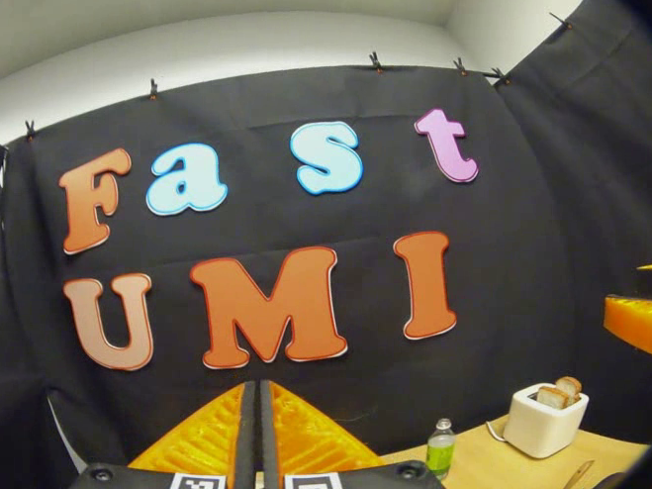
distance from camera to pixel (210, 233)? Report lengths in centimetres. 75.5
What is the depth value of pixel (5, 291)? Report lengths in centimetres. 61.9
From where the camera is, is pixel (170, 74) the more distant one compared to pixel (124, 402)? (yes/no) yes
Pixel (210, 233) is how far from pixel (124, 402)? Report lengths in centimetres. 62.1
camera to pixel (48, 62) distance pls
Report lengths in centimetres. 93.4
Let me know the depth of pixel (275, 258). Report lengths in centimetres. 74.3
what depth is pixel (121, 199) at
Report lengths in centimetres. 77.9
